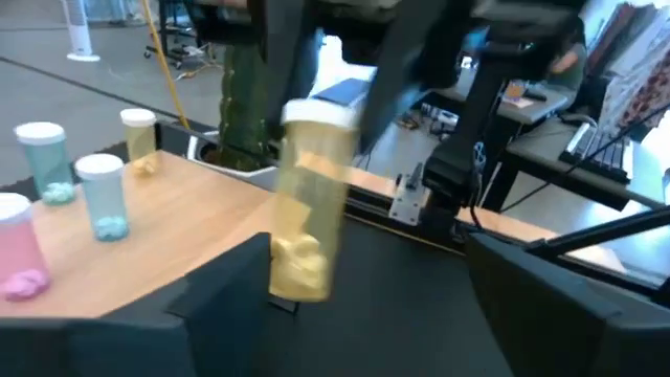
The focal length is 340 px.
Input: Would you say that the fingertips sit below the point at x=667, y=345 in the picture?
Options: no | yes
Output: no
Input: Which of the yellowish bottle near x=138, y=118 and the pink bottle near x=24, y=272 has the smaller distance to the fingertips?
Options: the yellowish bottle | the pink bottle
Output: the pink bottle
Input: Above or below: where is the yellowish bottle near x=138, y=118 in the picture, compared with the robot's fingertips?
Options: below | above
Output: above
